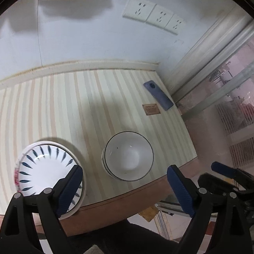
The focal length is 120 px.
more distant of the spot at pixel (x=184, y=133) / the spot at pixel (x=161, y=195) ... the spot at pixel (x=184, y=133)
the striped table at pixel (x=65, y=109) camera distance ... 35 cm
d(the striped table at pixel (x=65, y=109), the spot at pixel (x=101, y=199)) ... 30 cm
